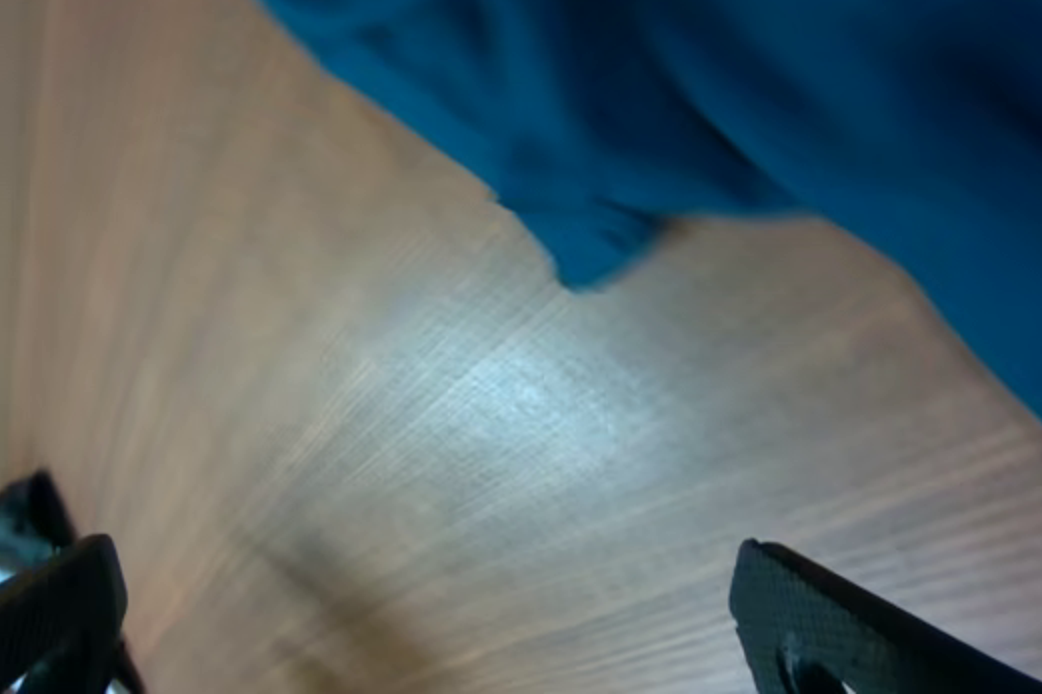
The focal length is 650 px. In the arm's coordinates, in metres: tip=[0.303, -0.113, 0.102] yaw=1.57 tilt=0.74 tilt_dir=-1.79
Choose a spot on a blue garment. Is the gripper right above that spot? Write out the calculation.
Blue garment: at (869, 97)
Going straight down, the gripper lands at: (723, 374)
Gap right in the picture: about 0.026 m
Gap up in the picture: about 0.070 m
Picture right, in the arm's axes = (cos(yaw), sin(yaw)) = (cos(1.57), sin(1.57)) = (0.001, 1.000)
Picture up, in the arm's axes = (-sin(yaw), cos(yaw)) = (-1.000, 0.001)
Move = gap right * picture right + gap up * picture up = 0.026 * (0.001, 1.000) + 0.070 * (-1.000, 0.001) = (-0.070, 0.026) m
Goal = tip + move = (0.303, -0.113) + (-0.070, 0.026) = (0.233, -0.087) m
Length of the move = sqrt((-0.070)^2 + 0.026^2) = 0.075 m
Lined up (within 0.02 m)? 0.075 >= 0.02, so no
